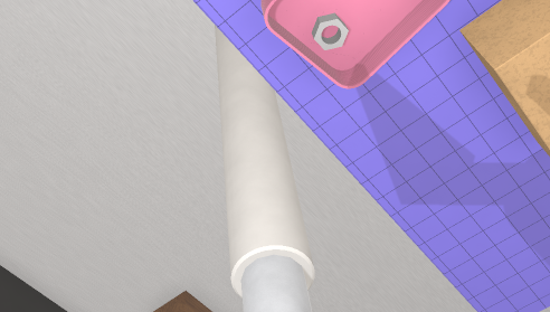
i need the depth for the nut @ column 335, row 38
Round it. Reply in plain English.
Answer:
From the look of it, the nut @ column 335, row 38 is 55 cm from the camera.
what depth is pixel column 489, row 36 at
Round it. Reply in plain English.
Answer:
The camera depth at pixel column 489, row 36 is 54 cm.
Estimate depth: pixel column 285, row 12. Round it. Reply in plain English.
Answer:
Looking through the camera, pixel column 285, row 12 is about 54 cm away.
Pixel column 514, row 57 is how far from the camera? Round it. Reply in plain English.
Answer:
From the viewpoint of this photo, pixel column 514, row 57 is 50 cm away.
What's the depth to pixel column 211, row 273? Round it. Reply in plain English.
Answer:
In camera coordinates, pixel column 211, row 273 has a depth of 190 cm.
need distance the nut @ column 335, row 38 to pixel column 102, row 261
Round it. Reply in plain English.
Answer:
The distance separating the nut @ column 335, row 38 and pixel column 102, row 261 is roughly 146 cm.
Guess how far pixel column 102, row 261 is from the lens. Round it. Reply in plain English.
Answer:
The estimated depth of pixel column 102, row 261 from the camera is 184 cm.
